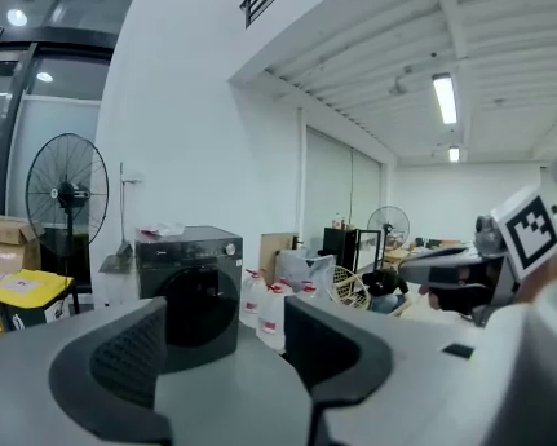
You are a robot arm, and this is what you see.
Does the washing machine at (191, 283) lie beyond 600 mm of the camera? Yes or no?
yes
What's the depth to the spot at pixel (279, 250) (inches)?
96.4 in
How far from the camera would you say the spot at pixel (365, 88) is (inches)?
89.6 in
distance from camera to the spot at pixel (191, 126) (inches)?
60.5 in
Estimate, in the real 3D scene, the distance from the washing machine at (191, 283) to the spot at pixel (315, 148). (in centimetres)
284.9 cm
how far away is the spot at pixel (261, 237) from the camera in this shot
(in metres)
2.278 m
